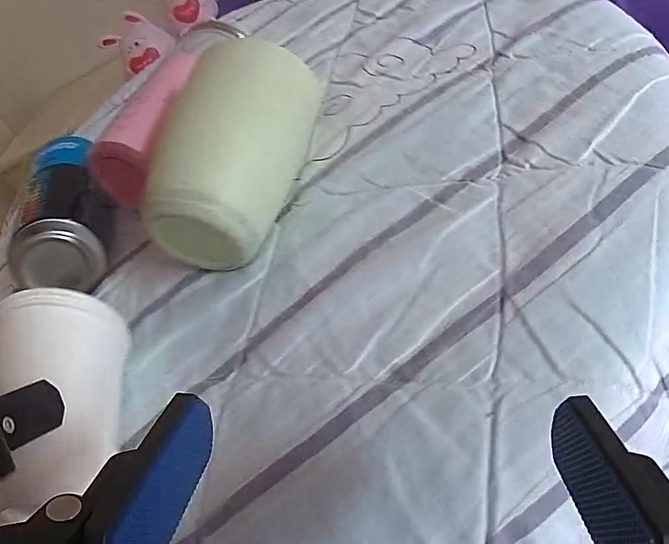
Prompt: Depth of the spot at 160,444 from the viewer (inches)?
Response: It's roughly 3.7in from the lens.

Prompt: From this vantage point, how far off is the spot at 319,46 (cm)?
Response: 36.9cm from the camera.

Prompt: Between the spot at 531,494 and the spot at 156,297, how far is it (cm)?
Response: Around 20.6cm.

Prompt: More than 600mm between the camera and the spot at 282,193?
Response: no

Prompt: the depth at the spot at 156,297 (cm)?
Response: Roughly 26.6cm from the viewpoint.

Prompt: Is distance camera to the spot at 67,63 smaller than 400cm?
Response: yes

